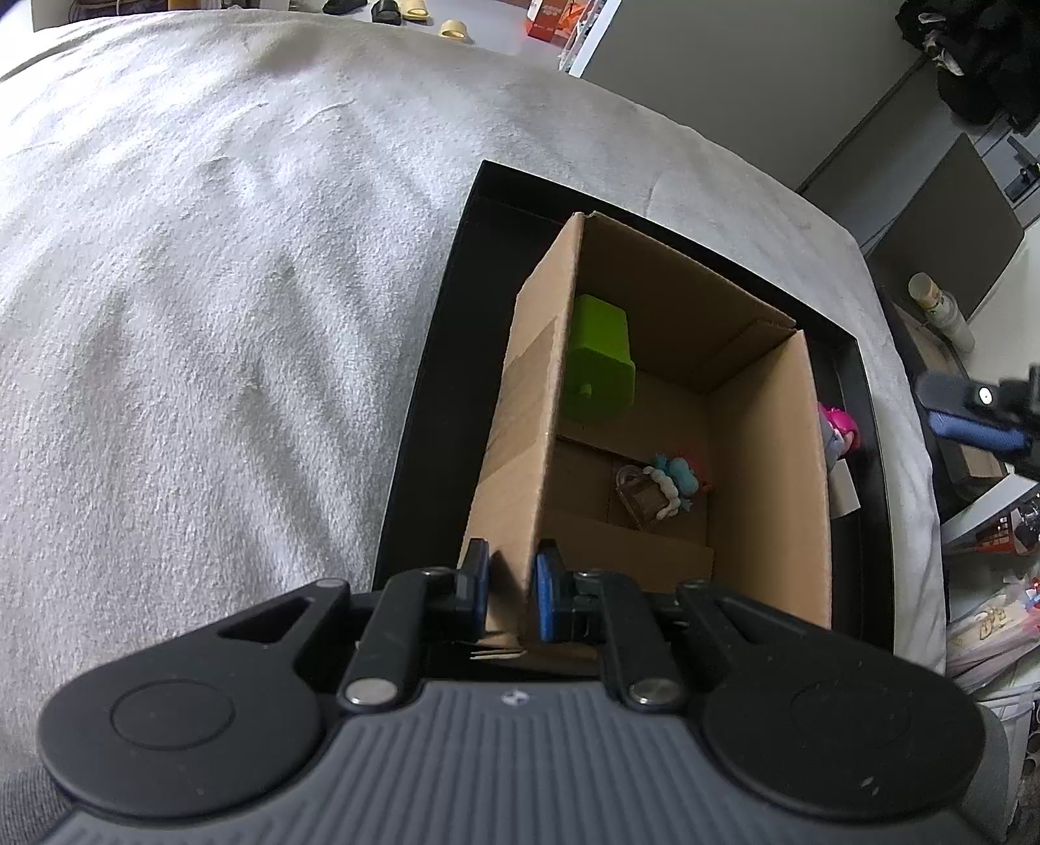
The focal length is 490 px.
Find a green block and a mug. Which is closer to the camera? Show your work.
Green block: at (597, 364), depth ≈ 22.8 cm
Mug: at (662, 494), depth ≈ 25.2 cm
Compare the depths: 22.8 < 25.2
Closer: green block
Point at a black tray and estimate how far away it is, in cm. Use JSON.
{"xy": [429, 416], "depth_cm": 24.8}
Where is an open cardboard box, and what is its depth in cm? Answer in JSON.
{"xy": [760, 455], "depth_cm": 24.0}
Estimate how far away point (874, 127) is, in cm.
102.9
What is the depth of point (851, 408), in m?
0.39
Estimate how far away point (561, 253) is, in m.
0.20
